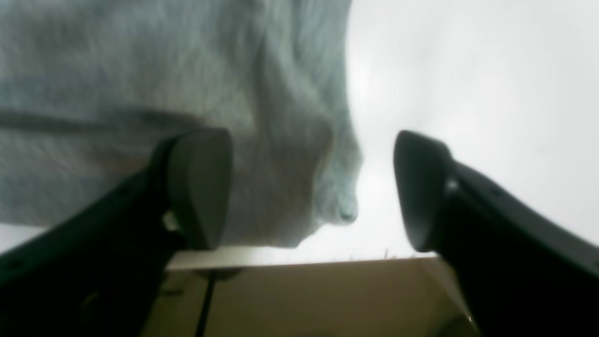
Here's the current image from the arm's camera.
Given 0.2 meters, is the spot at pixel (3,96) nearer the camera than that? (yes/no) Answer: Yes
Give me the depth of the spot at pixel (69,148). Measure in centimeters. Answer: It's roughly 13.4 centimeters from the lens.
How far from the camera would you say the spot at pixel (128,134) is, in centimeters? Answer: 13.5 centimeters, roughly.
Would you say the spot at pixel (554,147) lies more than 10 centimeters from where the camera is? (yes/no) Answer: Yes
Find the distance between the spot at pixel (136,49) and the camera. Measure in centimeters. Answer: About 15.2 centimeters.
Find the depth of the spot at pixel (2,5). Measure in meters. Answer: I'd estimate 0.141 meters.
